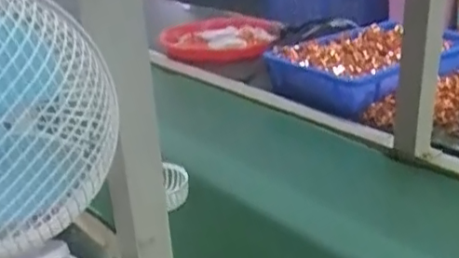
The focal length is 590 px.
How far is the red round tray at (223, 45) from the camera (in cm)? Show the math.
Opposite edges: (159, 42), (276, 36)
True span ≈ 27.4 cm
Span in pixels = √((276 − 159)² + (42 − 36)²) = 117 px
Distance = focal length × true span / span in pixels = 590 × 27.4 / 117 = 138.2 cm
